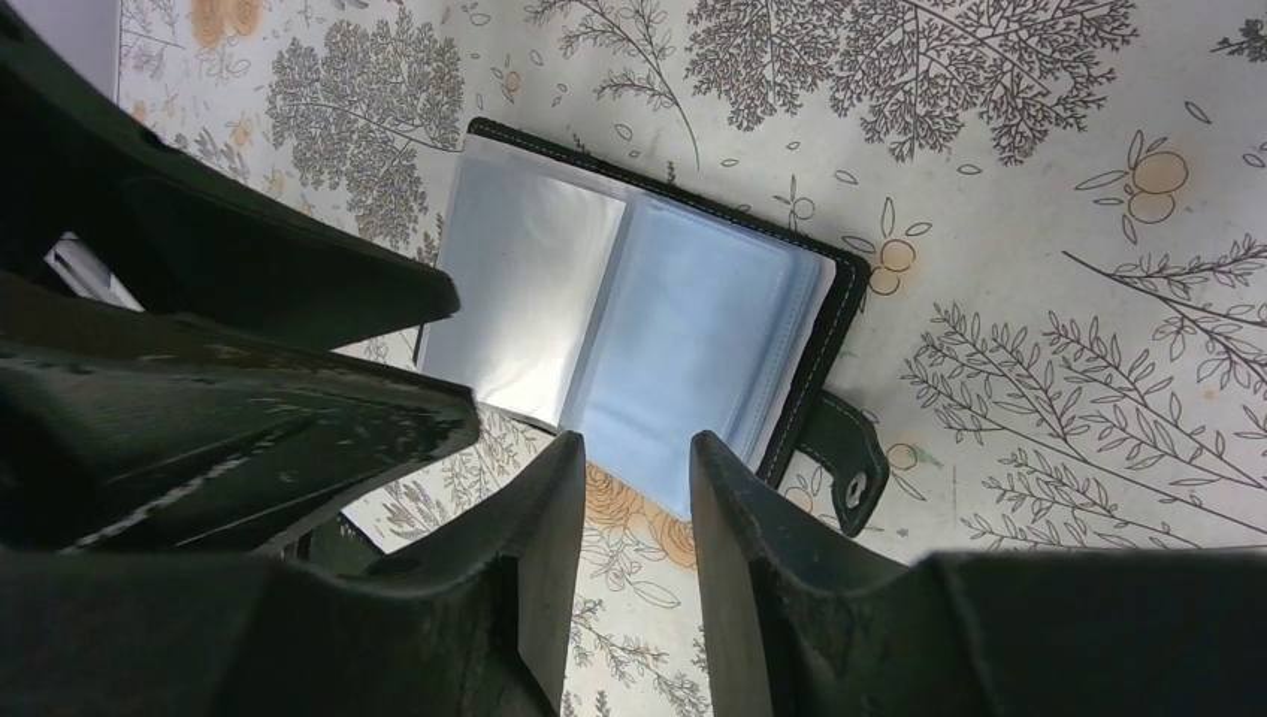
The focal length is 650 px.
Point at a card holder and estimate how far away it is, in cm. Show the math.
Location: (649, 327)
Opposite edges: (614, 472), (715, 203)
Apparent span = sqrt((715 - 614)^2 + (472 - 203)^2) = 287 px
Actual span ≈ 9.8 cm
Distance from the camera = focal length * actual span / apparent span = 650 * 9.8 / 287 = 22.2 cm
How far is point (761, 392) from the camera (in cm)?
20.0
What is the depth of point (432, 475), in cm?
30.9
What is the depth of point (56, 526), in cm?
11.6
